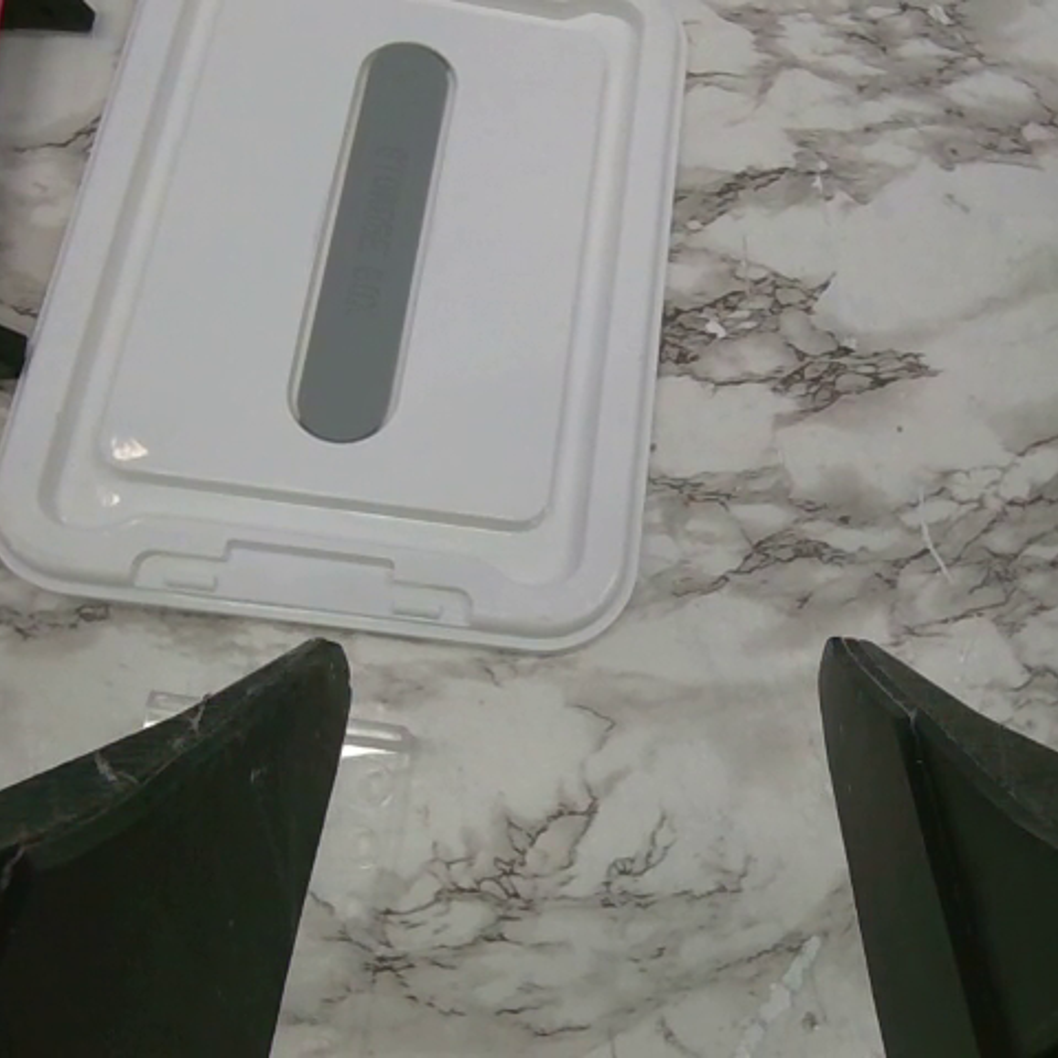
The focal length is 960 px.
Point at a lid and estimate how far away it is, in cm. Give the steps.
Position in the image: (331, 430)
Opposite edges: (60, 264), (658, 332)
Size in pixels = √((658 - 60)² + (332 - 264)²) = 602 px
Actual size ≈ 21.1 cm
Depth = focal length · actual size / size in pixels = 960 · 21.1 / 602 = 33.6 cm
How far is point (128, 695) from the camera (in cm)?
30.8
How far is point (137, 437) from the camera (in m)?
0.32
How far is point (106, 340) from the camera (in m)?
0.32
